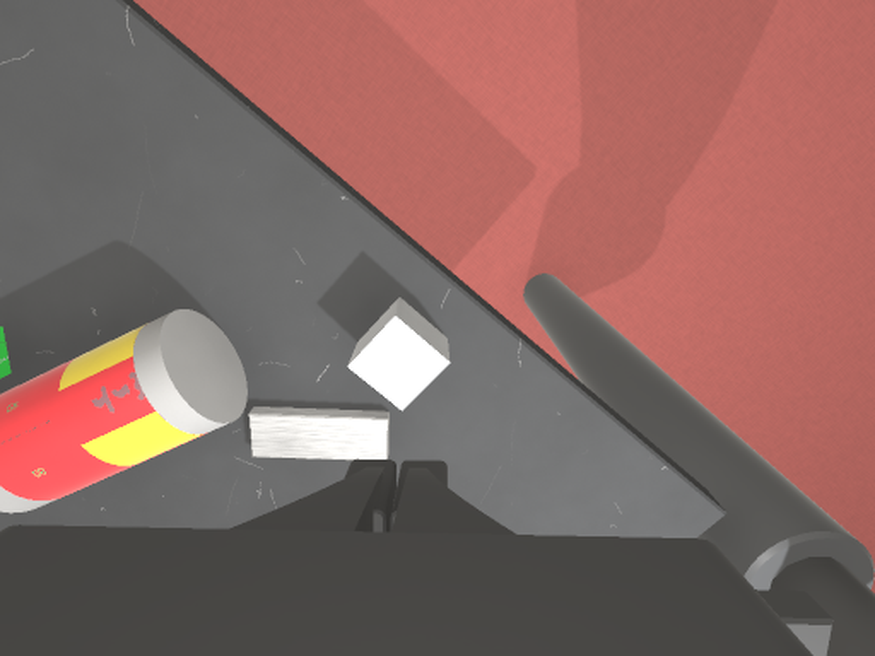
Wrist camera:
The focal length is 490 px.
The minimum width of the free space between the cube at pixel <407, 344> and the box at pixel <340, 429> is 1 inch.
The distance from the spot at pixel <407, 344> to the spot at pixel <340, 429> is 3 inches.
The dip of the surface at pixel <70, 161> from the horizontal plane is 0°.
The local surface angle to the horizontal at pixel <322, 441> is 0°.
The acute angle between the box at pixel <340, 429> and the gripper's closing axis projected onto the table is 2°.
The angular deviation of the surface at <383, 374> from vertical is 90°.
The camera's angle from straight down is 18°.
